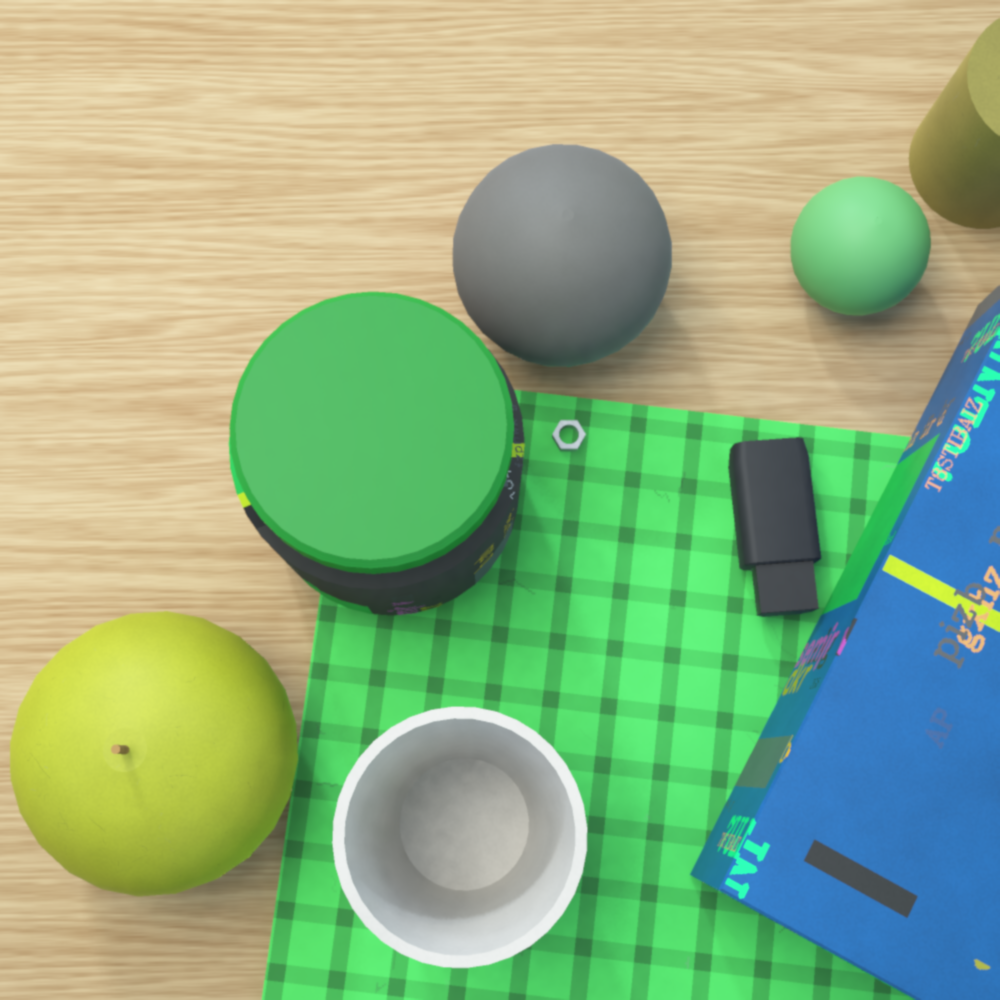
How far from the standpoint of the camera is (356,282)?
19.52 inches

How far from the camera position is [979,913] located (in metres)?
0.399

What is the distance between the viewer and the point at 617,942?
0.454 metres

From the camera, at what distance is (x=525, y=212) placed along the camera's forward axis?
429 millimetres

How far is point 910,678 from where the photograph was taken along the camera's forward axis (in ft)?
1.349

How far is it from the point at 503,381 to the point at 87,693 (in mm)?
144

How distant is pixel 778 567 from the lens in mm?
462

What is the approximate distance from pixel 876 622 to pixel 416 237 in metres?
0.206

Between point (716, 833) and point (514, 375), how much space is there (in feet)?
0.544

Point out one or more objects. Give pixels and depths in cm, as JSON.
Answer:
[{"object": "nut", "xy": [573, 426], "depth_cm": 48.1}, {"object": "jar", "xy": [378, 451], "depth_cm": 38.5}]

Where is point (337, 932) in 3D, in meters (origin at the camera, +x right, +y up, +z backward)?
(-0.052, -0.137, -0.454)

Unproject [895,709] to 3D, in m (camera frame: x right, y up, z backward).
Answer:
(0.113, -0.060, -0.409)

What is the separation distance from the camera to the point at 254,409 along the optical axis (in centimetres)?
38.6

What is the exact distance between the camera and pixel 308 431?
1.265ft

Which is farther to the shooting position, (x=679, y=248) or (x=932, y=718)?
(x=679, y=248)

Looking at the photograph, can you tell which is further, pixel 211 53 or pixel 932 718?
pixel 211 53

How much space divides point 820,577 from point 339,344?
0.612 feet

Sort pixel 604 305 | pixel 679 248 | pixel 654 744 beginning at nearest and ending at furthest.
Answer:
pixel 604 305 → pixel 654 744 → pixel 679 248
